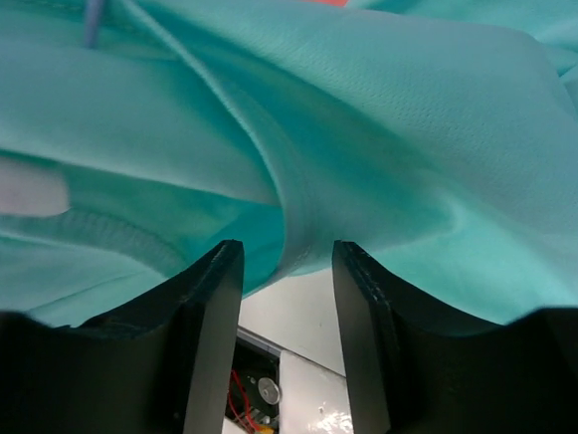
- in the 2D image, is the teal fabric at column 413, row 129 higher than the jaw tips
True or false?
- True.
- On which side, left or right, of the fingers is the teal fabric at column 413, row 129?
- Right.
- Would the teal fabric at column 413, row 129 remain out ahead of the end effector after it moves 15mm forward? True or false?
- True.
